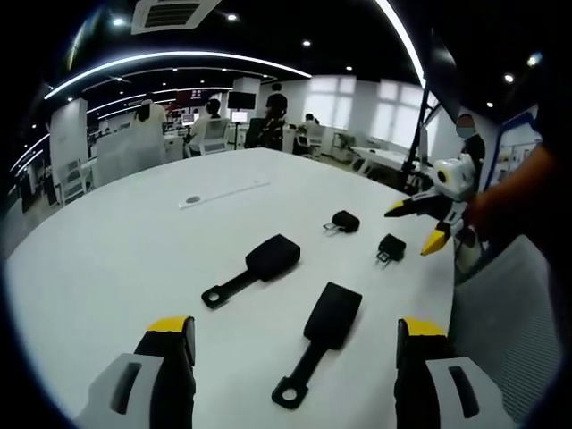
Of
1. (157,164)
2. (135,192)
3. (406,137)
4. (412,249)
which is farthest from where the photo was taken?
(406,137)

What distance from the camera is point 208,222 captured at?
0.365 metres

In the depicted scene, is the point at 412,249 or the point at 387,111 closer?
the point at 412,249

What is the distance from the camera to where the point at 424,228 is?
1.507 ft

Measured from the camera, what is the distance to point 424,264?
12.78 inches

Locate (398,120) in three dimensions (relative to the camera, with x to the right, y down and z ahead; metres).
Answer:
(2.108, -2.286, 3.035)

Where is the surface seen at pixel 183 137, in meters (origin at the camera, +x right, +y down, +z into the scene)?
(-1.834, -1.514, 2.409)

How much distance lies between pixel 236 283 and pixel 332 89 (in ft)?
16.460

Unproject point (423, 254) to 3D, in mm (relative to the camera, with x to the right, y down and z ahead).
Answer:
(193, 37, 241)

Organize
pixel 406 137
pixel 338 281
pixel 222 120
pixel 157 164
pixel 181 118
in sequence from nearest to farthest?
pixel 338 281 < pixel 157 164 < pixel 222 120 < pixel 181 118 < pixel 406 137

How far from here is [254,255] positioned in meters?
0.267

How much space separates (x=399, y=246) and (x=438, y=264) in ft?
0.404

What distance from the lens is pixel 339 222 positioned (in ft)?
1.280

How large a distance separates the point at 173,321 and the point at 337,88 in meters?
5.049

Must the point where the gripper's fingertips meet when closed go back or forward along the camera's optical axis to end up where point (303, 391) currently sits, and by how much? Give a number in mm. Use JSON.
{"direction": "forward", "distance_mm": 20}

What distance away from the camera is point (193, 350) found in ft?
0.247

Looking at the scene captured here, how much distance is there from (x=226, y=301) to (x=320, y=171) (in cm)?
69.5

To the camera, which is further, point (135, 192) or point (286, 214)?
point (135, 192)

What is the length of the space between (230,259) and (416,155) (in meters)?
1.109

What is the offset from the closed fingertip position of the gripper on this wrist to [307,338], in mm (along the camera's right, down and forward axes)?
(8, 64, 76)

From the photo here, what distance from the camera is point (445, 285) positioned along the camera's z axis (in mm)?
273

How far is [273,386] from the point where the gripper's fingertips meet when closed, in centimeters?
10.2

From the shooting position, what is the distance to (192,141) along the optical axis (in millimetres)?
2196

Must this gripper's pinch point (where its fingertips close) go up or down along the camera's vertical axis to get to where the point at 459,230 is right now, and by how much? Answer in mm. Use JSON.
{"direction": "up", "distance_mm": 59}

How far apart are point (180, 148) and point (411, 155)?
3041mm

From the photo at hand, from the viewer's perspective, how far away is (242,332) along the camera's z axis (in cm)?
18.9
